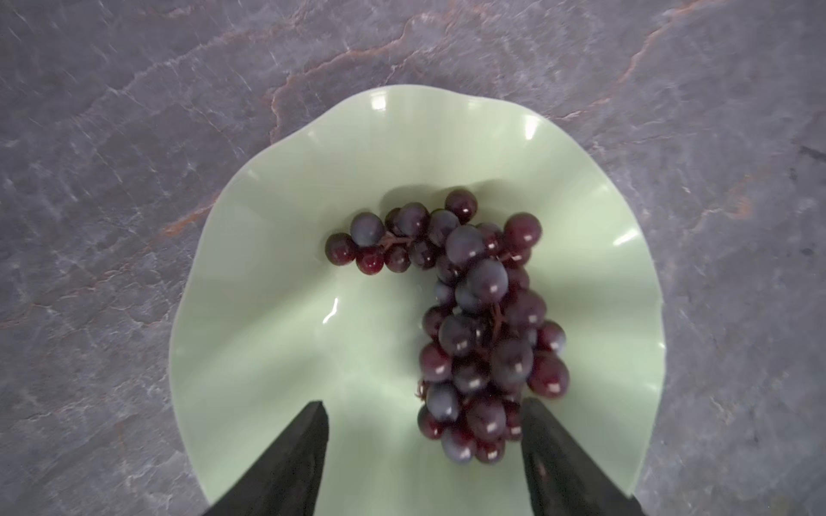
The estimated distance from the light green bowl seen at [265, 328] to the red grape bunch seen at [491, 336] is 11.3 centimeters.
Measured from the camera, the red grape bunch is 13.8 centimeters away.
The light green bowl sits 14.7 centimeters from the camera.
